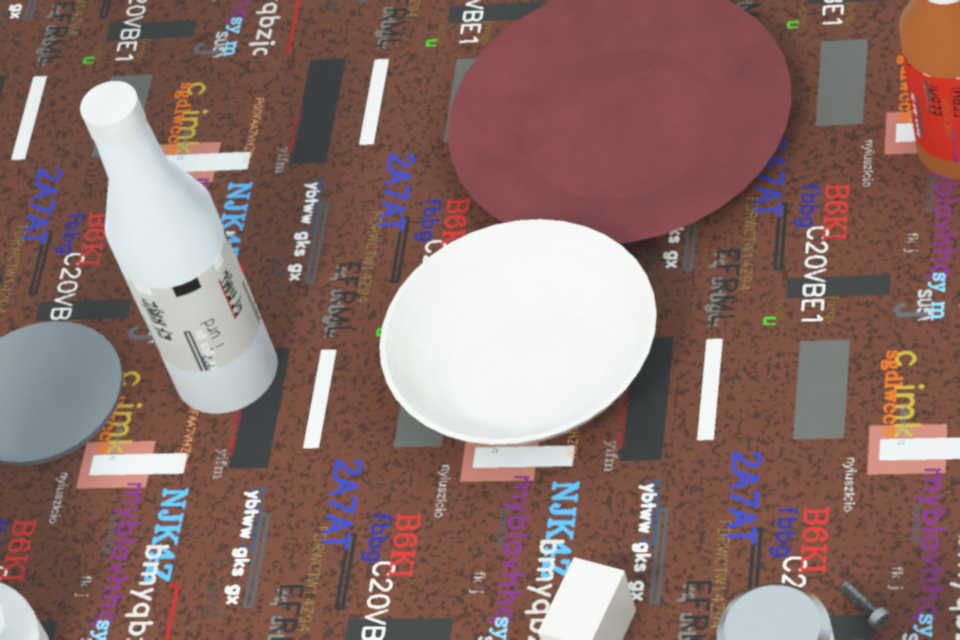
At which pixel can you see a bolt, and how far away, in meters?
(867,607), 1.609 meters

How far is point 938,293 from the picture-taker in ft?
5.68

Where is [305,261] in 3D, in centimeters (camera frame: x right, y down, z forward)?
(-10.1, -3.4, 183.9)

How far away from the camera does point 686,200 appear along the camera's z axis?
1.79 meters

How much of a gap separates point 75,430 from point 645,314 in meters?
0.33

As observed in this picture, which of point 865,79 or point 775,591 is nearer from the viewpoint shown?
point 775,591

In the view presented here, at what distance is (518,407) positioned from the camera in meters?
1.74

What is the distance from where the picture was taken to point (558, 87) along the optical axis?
1.88 meters

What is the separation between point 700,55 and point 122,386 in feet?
1.28

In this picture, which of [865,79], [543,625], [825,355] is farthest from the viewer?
[865,79]

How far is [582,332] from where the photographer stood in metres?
1.76

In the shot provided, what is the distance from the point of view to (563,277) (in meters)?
1.77

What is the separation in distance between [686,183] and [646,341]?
138 millimetres

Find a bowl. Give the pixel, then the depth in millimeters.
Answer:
[518,332], 1769 millimeters

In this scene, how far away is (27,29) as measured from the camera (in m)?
2.01

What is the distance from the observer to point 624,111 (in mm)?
1855

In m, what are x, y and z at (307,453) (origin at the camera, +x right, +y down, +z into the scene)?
(-0.096, 0.074, 1.752)

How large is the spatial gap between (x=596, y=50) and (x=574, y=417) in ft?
0.90
